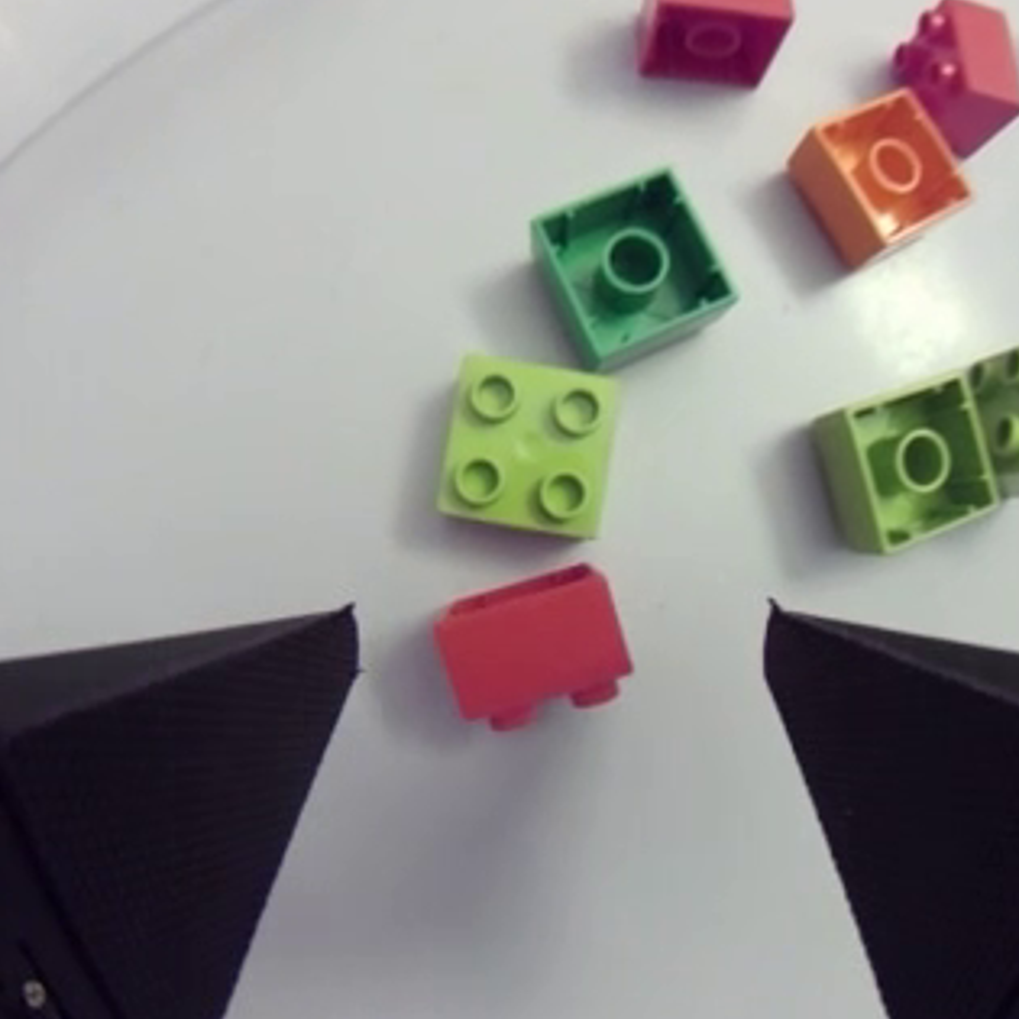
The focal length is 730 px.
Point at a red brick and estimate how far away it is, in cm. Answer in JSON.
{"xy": [535, 638], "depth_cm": 12.4}
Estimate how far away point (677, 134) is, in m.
0.167
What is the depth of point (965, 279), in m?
0.167
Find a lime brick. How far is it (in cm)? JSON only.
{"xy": [535, 441], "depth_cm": 14.0}
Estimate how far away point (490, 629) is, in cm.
12.4
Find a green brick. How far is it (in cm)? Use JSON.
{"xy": [638, 266], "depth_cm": 15.2}
